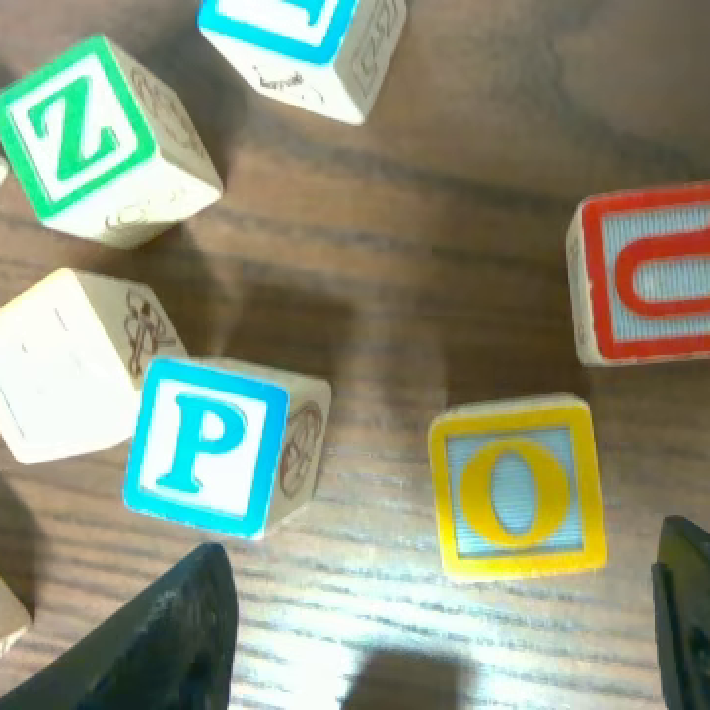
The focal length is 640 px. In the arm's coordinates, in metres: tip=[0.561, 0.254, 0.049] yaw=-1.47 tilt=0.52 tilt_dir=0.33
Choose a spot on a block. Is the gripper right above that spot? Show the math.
Block: at (113, 168)
Where the gripper would land: (438, 558)
Gap right in the picture ≈ -0.065 m
Gap up in the picture ≈ 0.074 m
Picture right, in the arm's axes = (cos(yaw), sin(yaw)) = (cos(-1.47), sin(-1.47)) = (0.101, -0.995)
Picture up, in the arm's axes = (-sin(yaw), cos(yaw)) = (0.995, 0.101)
Move = gap right · picture right + gap up · picture up = -0.065 · (0.101, -0.995) + 0.074 · (0.995, 0.101) = (0.067, 0.072) m
Target = tip + move = (0.561, 0.254) + (0.067, 0.072) = (0.628, 0.326) m
Length of the move = √(0.067² + 0.072²) = 0.098 m
Lined up (within 0.02 m)? 0.098 ≥ 0.02, so no
